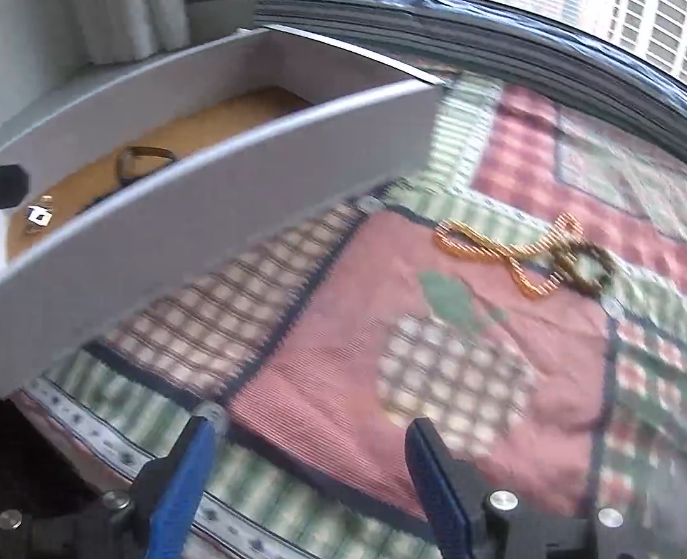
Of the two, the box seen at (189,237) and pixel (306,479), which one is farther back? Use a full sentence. Seen from the camera, of the box seen at (189,237) and pixel (306,479) the further one is the box seen at (189,237).
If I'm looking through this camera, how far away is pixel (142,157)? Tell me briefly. In camera coordinates, pixel (142,157) has a depth of 43.1 centimetres.
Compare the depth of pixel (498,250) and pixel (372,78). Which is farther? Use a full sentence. Measured from the camera, the farther of pixel (498,250) and pixel (372,78) is pixel (372,78).
